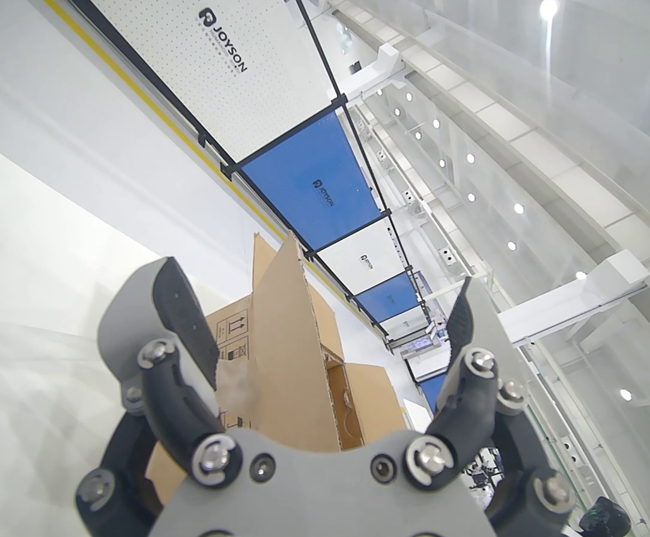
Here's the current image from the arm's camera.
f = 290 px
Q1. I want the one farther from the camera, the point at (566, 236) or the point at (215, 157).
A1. the point at (566, 236)

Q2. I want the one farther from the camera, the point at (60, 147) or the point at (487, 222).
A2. the point at (487, 222)

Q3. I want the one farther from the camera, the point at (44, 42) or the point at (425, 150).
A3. the point at (425, 150)

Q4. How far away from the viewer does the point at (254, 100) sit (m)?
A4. 2.05 m

